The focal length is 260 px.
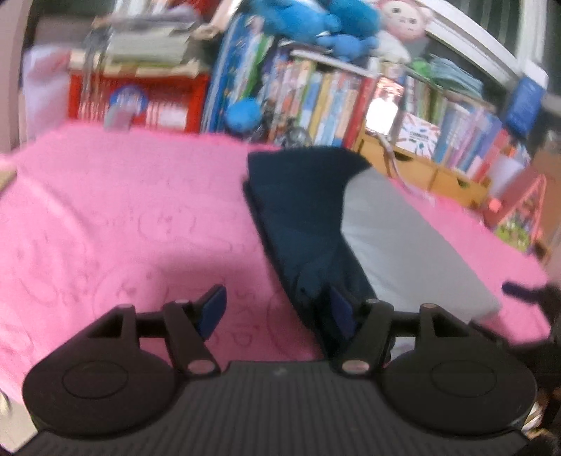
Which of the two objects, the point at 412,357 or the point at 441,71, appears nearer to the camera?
the point at 412,357

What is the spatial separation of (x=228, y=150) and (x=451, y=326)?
0.47 meters

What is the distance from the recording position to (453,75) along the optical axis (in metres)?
0.53

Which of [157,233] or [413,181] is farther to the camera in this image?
[413,181]

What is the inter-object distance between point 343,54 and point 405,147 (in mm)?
274

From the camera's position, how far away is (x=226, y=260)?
237 mm

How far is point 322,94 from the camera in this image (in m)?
0.56

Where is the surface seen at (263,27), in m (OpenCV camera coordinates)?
(-0.036, -0.426, 0.440)

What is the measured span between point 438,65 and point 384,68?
203mm

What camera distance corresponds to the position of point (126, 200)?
271 millimetres

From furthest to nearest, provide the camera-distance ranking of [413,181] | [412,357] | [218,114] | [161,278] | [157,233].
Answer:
[413,181] → [218,114] → [157,233] → [161,278] → [412,357]

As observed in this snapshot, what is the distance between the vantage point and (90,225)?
0.22 m

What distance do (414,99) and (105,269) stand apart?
0.74 m

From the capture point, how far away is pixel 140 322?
83 mm

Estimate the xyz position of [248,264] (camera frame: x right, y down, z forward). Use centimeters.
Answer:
(-2.9, 3.5, 24.1)

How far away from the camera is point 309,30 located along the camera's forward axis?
0.46 metres

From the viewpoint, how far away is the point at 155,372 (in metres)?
0.05

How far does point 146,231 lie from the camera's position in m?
0.24

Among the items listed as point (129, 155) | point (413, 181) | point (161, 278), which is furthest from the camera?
point (413, 181)

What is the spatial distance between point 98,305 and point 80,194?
0.585ft

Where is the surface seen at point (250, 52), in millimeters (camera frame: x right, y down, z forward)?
(-62, -364, 457)

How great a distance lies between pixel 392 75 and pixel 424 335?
0.67 metres

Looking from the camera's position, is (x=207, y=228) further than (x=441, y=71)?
No
